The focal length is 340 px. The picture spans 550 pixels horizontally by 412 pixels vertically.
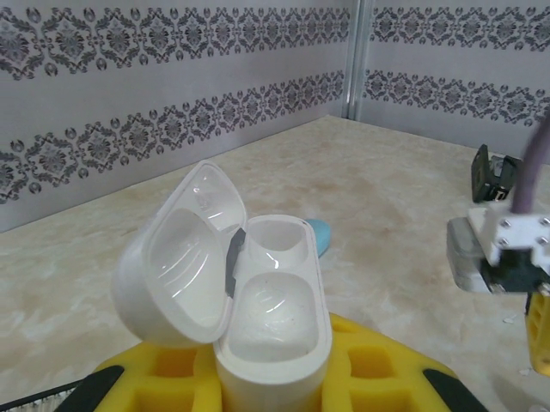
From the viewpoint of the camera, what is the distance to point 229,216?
9.6cm

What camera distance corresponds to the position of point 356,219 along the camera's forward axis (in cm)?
43.5

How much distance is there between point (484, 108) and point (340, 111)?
1.073 feet

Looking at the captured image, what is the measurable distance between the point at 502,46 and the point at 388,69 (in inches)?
9.03

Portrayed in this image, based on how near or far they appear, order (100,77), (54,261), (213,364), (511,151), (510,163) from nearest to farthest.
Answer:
(213,364)
(54,261)
(100,77)
(510,163)
(511,151)

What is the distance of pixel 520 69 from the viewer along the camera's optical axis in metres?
0.63

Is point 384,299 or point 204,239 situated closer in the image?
point 204,239

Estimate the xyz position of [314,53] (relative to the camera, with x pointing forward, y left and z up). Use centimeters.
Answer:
(73.5, -10.0, 33.9)

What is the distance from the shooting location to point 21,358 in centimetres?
26.3

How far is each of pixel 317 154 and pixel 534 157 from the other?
0.51 m

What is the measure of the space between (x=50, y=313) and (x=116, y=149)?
256 millimetres

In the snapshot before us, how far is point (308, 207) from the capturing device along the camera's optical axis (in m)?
0.46

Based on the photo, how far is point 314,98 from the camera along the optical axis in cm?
78.7

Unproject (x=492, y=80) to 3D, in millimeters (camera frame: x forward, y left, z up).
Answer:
(665, -445, 256)

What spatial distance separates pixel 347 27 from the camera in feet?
2.58

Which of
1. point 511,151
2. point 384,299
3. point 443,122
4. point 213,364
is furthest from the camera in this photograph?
point 443,122

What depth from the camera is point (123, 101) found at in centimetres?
46.7

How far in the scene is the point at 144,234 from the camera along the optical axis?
6.3 centimetres

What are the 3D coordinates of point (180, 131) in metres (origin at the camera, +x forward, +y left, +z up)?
(0.552, 0.144, 0.126)

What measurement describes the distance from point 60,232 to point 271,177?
0.30 meters

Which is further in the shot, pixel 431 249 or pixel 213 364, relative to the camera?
pixel 431 249

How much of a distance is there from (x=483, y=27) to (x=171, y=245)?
0.80 m

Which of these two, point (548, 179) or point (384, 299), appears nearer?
point (384, 299)
